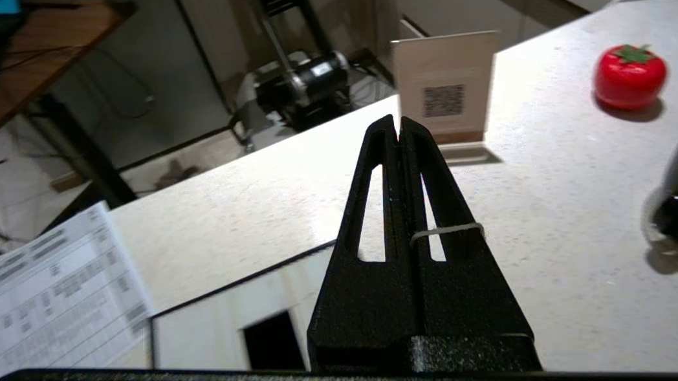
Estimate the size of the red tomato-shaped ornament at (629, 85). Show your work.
Physical size ≈ 7.6 cm
Opposite edges: (629, 109), (631, 46)
Apparent size = √((631 − 629)² + (109 − 46)²) = 63 px
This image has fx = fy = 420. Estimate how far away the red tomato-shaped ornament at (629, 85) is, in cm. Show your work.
Distance from the camera = focal length × physical size ÷ apparent size = 420 × 7.6 ÷ 63 = 50.7 cm
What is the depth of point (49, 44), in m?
0.921
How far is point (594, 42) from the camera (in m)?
0.628
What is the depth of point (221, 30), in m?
1.670
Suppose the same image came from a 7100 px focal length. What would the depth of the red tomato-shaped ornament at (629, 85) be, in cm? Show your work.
Distance from the camera = focal length × physical size ÷ apparent size = 7100 × 7.6 ÷ 63 = 856.5 cm
